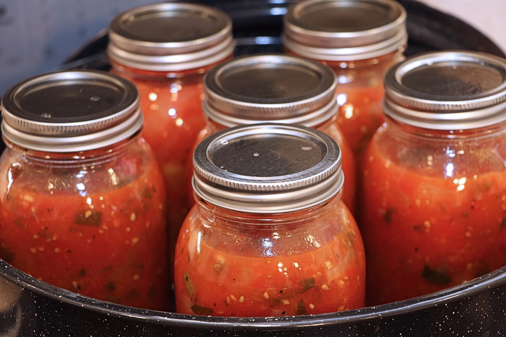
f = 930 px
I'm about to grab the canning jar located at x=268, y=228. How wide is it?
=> 91mm
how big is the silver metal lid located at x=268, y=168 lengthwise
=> 69mm
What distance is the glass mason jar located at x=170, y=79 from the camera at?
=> 567mm
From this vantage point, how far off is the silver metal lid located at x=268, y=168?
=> 441mm
